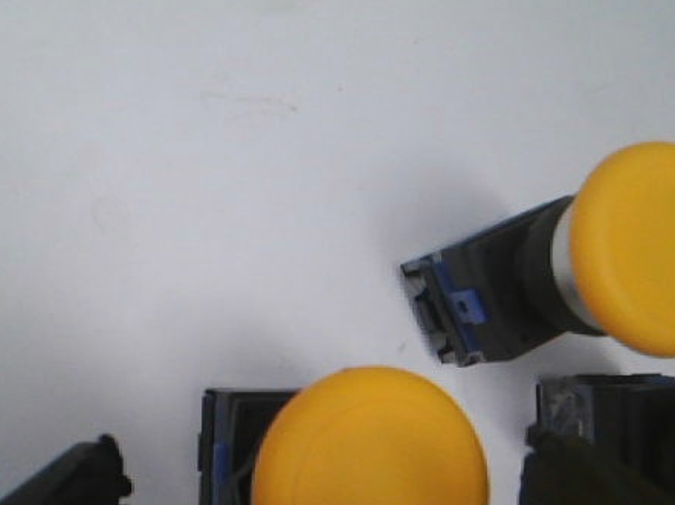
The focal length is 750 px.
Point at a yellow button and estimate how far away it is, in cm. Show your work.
Position in the image: (371, 490)
Edge pixels: (252, 495), (487, 495)
Span in the image = 487 − 252 = 235 px
Actual span ≈ 3.7 cm
Depth = focal length × actual span / span in the image = 750 × 3.7 / 235 = 11.8 cm
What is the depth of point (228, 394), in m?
0.152
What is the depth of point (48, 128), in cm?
17.6
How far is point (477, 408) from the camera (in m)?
0.203
